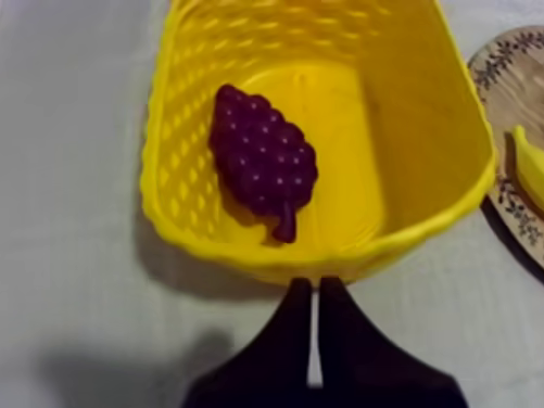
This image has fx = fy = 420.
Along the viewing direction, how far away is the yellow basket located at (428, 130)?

The depth is 28 cm.

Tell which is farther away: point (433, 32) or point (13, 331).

Point (13, 331), by depth.

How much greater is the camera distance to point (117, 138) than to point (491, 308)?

Estimated 9 cm.

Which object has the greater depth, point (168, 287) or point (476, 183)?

My answer is point (168, 287).

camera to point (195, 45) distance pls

Approximately 31 cm.

